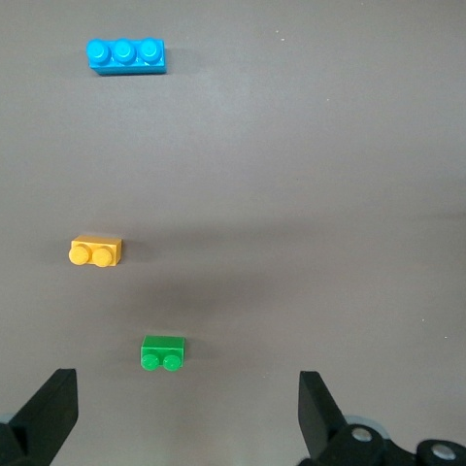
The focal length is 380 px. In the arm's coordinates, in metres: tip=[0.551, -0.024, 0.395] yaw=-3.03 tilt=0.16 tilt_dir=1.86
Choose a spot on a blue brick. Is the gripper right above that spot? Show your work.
Blue brick: at (123, 55)
Spot straight below the gripper: (198, 213)
Error right in the image ≈ -0.085 m
Error up in the image ≈ 0.209 m
Image right, in the arm's axes = (cos(yaw), sin(yaw)) = (cos(-3.03), sin(-3.03)) = (-0.994, -0.111)
Image up, in the arm's axes = (-sin(yaw), cos(yaw)) = (0.111, -0.994)
Move = error right * image right + error up * image up = -0.085 * (-0.994, -0.111) + 0.209 * (0.111, -0.994) = (0.108, -0.198) m
Goal = tip + move = (0.551, -0.024) + (0.108, -0.198) = (0.659, -0.222) m
Distance to move = sqrt(0.108^2 + (-0.198)^2) = 0.226 m
Lined up (within 0.02 m)? 0.226 >= 0.02, so no
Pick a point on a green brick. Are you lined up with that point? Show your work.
Green brick: at (164, 351)
Spot straight below the gripper: (198, 213)
Error right in the image ≈ -0.058 m
Error up in the image ≈ -0.200 m
Image right, in the arm's axes = (cos(yaw), sin(yaw)) = (cos(-3.03), sin(-3.03)) = (-0.994, -0.111)
Image up, in the arm's axes = (-sin(yaw), cos(yaw)) = (0.111, -0.994)
Move = error right * image right + error up * image up = -0.058 * (-0.994, -0.111) + (-0.200) * (0.111, -0.994) = (0.035, 0.205) m
Goal = tip + move = (0.551, -0.024) + (0.035, 0.205) = (0.586, 0.181) m
Distance to move = sqrt(0.035^2 + 0.205^2) = 0.208 m
Lined up (within 0.02 m)? 0.208 >= 0.02, so no
